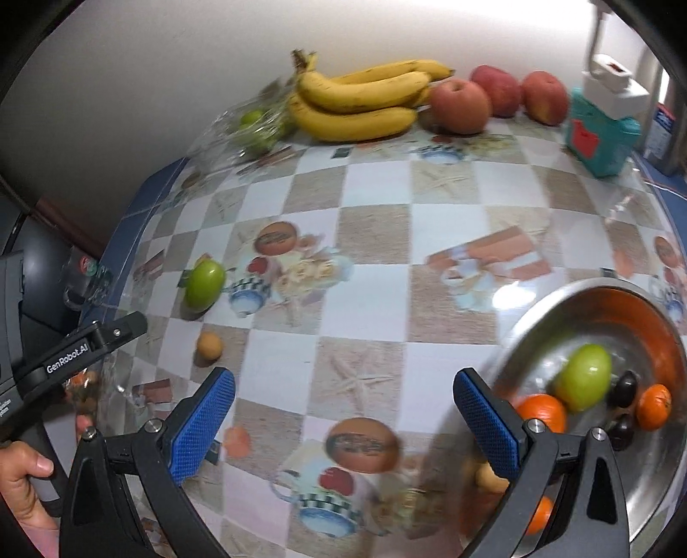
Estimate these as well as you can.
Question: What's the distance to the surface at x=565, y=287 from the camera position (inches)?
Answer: 4.9 inches

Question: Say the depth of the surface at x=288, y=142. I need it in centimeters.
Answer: 33.9 centimeters

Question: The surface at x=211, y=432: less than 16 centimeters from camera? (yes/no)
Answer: yes

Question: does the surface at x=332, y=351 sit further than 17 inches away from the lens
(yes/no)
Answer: no

